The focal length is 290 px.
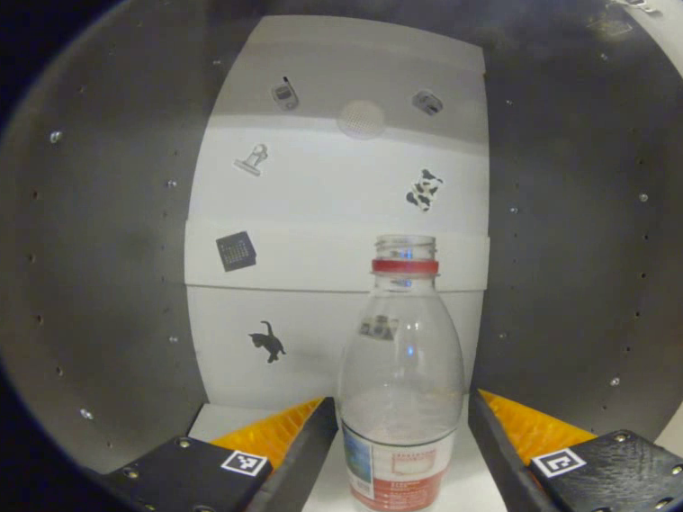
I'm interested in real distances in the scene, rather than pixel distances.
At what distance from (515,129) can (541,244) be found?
0.176m

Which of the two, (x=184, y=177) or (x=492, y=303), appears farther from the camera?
(x=492, y=303)

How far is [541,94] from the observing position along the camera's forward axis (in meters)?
0.220

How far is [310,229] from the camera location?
0.318 m

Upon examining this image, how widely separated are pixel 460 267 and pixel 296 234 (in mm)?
204

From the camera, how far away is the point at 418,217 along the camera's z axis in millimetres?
331

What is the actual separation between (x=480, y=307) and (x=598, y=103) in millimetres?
321

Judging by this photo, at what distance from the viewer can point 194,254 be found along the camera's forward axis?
303 millimetres

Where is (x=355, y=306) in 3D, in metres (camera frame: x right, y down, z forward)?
(0.015, 0.066, 0.325)

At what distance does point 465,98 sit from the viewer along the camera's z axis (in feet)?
1.111

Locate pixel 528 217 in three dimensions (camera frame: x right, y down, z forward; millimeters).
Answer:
(205, -50, 266)

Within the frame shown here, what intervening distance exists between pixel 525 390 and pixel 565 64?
1.394 feet

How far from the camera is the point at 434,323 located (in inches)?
4.85

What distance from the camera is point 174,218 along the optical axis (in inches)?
10.44

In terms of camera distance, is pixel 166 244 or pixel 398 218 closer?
pixel 166 244

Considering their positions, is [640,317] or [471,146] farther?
[471,146]

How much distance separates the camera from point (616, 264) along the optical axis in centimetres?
14.8

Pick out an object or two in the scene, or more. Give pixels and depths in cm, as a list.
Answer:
- white sticker-covered back panel [341,196]: 32.2 cm
